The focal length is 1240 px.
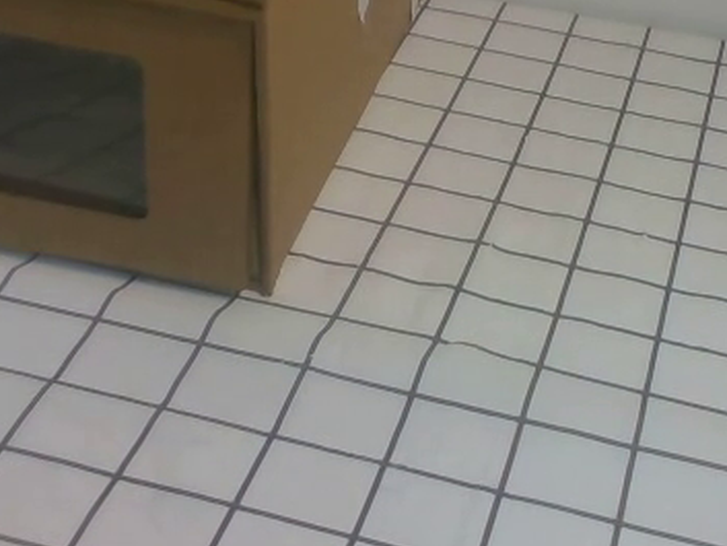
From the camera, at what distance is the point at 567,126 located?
2.315 feet

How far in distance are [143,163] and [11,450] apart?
133 mm

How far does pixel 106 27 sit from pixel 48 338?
0.442 feet

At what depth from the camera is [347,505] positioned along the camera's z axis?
0.478 meters

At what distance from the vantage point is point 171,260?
0.568 m

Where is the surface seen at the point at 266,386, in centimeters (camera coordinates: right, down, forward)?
(-4.1, 4.8, 52.8)

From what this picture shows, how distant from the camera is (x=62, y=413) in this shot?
1.681 ft

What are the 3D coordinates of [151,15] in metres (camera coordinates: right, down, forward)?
(-0.082, -0.100, 0.501)

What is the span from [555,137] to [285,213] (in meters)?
0.193

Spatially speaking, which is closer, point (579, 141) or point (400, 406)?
point (400, 406)

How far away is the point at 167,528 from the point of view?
468mm

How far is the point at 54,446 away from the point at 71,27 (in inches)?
6.55

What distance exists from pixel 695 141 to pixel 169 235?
0.312m

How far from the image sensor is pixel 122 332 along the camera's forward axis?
55.2 centimetres

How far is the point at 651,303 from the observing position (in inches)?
22.95

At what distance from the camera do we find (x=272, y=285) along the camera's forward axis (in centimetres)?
57.7

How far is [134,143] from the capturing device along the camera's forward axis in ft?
1.776

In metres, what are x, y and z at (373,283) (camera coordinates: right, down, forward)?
(0.005, 0.005, 0.587)

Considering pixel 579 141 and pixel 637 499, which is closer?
pixel 637 499

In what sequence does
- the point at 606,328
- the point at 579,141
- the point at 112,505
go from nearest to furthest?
the point at 112,505 < the point at 606,328 < the point at 579,141

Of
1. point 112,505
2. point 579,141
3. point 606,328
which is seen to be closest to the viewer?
point 112,505

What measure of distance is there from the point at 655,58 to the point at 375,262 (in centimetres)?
28.1

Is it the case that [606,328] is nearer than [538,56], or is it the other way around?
[606,328]
